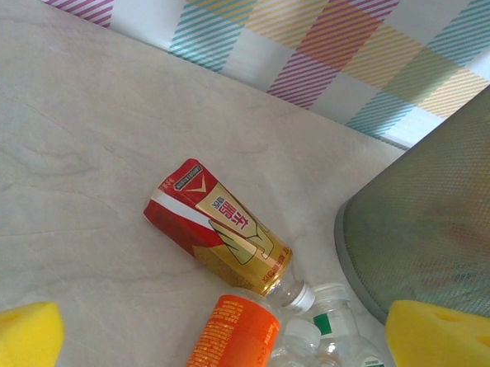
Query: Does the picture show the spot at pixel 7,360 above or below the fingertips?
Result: Below.
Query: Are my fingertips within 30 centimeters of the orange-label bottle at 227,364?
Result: Yes.
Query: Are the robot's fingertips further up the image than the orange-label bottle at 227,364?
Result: Yes.
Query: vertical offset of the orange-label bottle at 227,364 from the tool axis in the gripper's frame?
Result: 13.9 centimeters down.
